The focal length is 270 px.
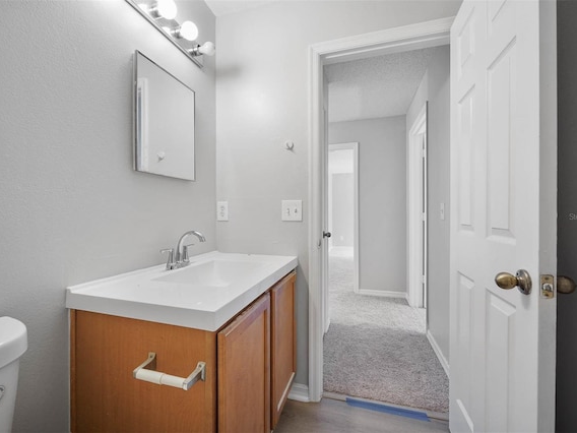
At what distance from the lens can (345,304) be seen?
10.3ft

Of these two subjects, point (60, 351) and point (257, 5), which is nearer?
point (60, 351)

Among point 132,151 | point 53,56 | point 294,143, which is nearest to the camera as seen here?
point 53,56

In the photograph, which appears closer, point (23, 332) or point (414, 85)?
point (23, 332)

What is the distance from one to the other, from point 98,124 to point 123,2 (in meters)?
0.55

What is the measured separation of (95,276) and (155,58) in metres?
1.01

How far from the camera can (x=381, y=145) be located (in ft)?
11.5

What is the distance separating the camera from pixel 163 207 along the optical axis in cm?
128

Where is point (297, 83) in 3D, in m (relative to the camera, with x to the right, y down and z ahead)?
(0.05, -0.78, 1.57)

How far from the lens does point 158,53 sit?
4.12ft

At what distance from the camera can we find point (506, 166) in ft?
2.87

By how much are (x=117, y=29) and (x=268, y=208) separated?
1.07 meters

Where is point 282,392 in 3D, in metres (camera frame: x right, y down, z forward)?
(-0.03, 0.85, 1.29)

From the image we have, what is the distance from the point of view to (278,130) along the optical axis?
1.59m

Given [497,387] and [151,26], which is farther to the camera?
[151,26]

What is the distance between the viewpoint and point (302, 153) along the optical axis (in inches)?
61.2

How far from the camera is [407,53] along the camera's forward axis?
85.1 inches

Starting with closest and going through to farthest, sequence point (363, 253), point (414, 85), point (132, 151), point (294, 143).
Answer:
point (132, 151), point (294, 143), point (414, 85), point (363, 253)

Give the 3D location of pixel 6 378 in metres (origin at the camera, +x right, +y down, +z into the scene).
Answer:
(-0.64, 0.37, 0.59)

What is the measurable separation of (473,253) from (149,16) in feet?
5.67

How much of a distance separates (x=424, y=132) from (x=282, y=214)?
2251 millimetres

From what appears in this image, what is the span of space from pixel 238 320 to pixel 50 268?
62 cm

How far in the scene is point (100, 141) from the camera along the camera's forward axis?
97 centimetres
